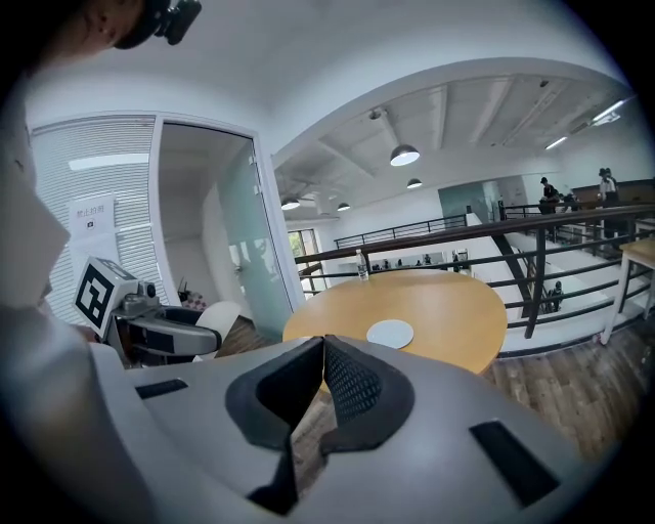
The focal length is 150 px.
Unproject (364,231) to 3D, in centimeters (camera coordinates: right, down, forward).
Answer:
(170.0, -113.9, 684.3)

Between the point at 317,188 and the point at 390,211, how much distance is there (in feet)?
10.441

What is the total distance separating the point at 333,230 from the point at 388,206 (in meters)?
2.848

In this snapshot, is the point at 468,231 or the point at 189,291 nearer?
the point at 468,231

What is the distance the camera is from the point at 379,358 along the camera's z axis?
7.0 centimetres

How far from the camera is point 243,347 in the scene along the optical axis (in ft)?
5.980

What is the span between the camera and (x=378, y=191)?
6.072 m

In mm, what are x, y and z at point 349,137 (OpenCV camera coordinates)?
(575, -3103, 3412)

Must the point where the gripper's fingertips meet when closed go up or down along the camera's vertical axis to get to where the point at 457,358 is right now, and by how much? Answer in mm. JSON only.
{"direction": "down", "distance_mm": 205}

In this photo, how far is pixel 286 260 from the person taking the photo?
59.00 inches

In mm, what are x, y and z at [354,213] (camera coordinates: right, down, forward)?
(1245, -1991, 6854)

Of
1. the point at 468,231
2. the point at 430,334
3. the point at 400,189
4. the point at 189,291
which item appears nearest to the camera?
the point at 430,334

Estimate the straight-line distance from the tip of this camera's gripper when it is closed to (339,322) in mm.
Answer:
576

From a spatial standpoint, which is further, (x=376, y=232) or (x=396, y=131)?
(x=376, y=232)

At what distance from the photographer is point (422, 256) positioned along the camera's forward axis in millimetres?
5498

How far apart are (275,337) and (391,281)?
1.676m

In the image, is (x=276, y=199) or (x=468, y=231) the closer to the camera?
(x=468, y=231)

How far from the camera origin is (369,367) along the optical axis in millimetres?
63

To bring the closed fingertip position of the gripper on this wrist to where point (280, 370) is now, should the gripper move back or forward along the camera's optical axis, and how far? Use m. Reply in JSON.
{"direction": "back", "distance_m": 0.043}

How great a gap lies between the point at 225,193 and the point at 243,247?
80.6 cm

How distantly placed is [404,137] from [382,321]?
540.4 cm

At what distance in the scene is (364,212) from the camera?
21.787 feet

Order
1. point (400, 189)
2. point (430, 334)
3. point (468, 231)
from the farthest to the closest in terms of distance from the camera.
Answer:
point (400, 189)
point (468, 231)
point (430, 334)

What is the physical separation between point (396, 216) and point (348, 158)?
321.8cm

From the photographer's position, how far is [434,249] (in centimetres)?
521.3

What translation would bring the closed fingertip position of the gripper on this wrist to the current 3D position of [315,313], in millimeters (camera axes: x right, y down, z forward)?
(-54, 243, 668)

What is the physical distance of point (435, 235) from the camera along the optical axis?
3.003 feet
